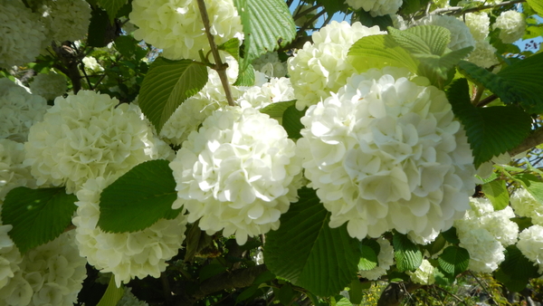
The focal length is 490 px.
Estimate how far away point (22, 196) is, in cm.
31.4
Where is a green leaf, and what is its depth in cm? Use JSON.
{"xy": [312, 248], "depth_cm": 25.2}
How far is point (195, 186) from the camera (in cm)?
23.1
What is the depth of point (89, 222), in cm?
28.1
